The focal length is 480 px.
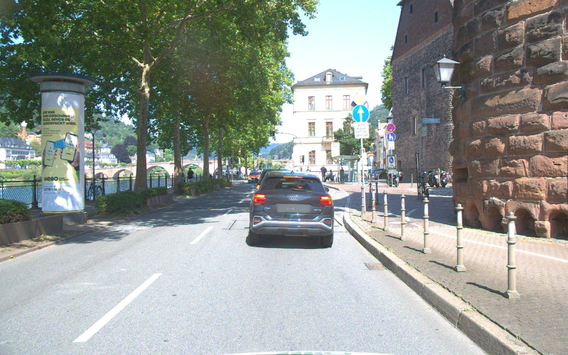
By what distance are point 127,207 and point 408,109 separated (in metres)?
42.8

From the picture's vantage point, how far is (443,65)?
1105cm

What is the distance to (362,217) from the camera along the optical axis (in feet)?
45.4

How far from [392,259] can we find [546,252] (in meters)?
2.44

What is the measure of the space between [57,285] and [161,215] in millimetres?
11331

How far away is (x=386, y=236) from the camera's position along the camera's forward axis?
1009 centimetres

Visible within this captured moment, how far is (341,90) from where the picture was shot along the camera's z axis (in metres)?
73.1

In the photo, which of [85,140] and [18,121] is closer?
[85,140]

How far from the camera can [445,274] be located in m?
6.56

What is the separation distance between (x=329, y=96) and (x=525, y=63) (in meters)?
64.6

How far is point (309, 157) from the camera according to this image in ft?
243

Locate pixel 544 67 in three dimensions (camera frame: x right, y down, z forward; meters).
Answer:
(4.86, -1.94, 9.08)

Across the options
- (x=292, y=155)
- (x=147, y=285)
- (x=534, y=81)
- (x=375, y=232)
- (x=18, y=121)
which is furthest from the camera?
(x=292, y=155)

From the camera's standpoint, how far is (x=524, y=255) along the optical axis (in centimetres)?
750

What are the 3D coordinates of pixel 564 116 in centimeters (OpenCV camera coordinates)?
(514, -103, 888)

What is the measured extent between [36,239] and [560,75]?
1153 cm

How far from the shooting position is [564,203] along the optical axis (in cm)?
893

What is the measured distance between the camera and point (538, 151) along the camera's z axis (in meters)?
9.29

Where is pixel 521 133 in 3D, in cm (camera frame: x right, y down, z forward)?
(468, -79, 960)

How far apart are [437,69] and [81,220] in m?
11.0

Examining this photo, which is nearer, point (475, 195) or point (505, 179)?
point (505, 179)

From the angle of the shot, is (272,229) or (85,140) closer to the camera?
(272,229)

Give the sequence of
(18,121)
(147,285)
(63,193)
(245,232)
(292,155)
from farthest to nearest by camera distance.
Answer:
(292,155), (18,121), (63,193), (245,232), (147,285)
